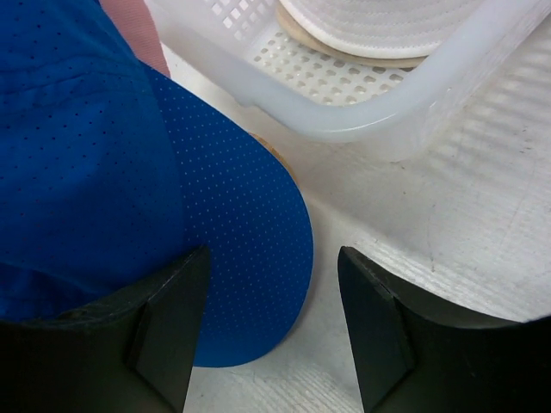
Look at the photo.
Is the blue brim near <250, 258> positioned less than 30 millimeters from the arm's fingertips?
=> Yes.
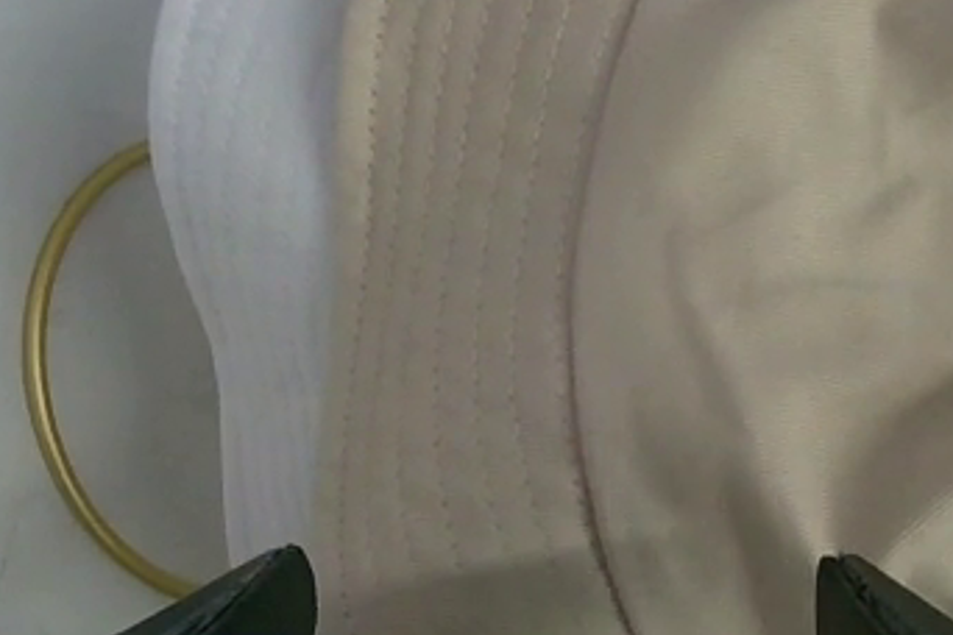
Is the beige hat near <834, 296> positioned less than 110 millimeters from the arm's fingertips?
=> Yes.
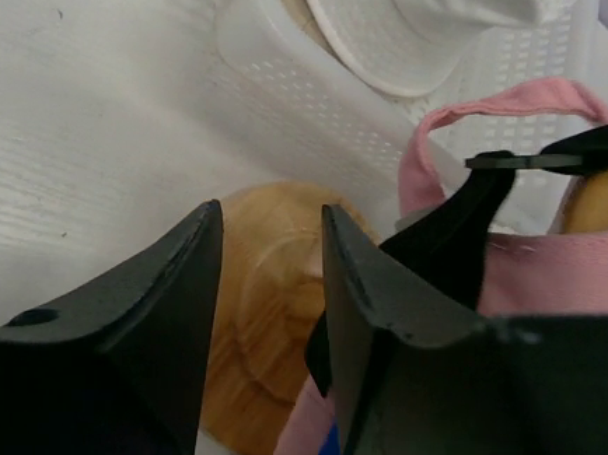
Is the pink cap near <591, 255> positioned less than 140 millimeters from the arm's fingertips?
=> Yes.
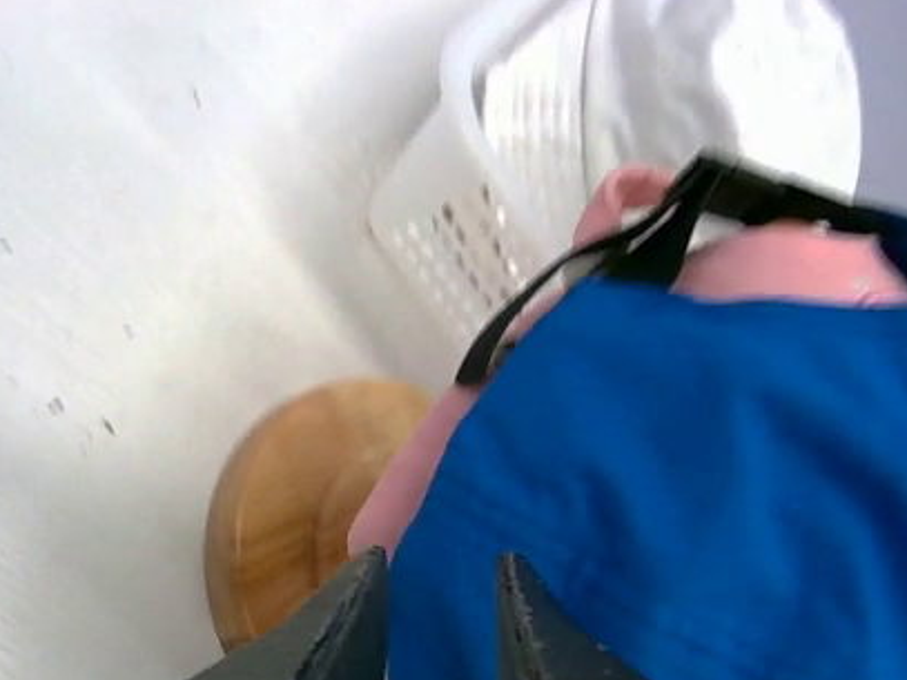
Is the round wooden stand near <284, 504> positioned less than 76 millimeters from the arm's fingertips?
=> No.
